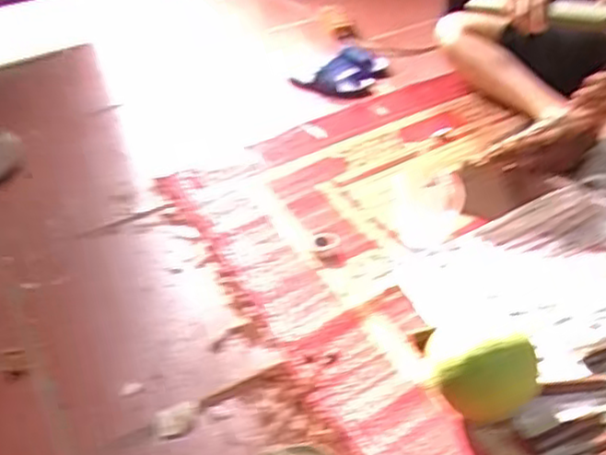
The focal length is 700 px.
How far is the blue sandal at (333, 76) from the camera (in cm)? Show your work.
Edges: (288, 79), (388, 62)
Actual span: about 24.9 cm
Apparent span = sqrt((388 - 288)^2 + (79 - 62)^2) = 101 px
Depth = focal length * actual span / apparent span = 700 * 24.9 / 101 = 172.6 cm
